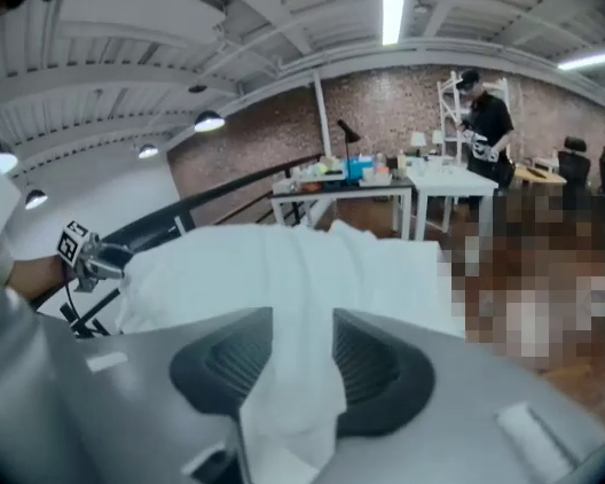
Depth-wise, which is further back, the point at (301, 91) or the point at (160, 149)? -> The point at (160, 149).
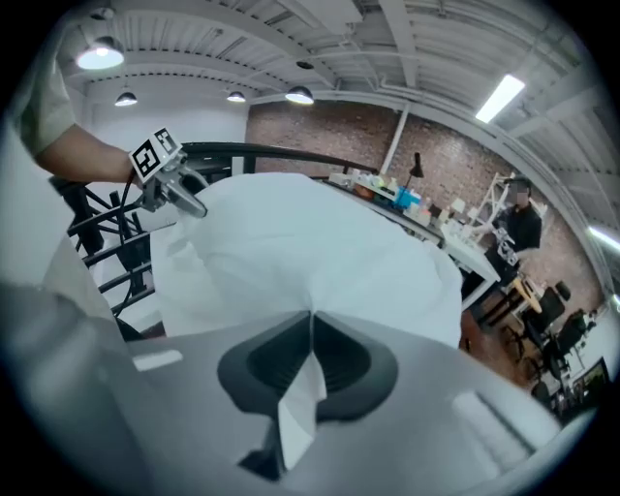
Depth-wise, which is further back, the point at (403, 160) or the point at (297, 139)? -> The point at (297, 139).
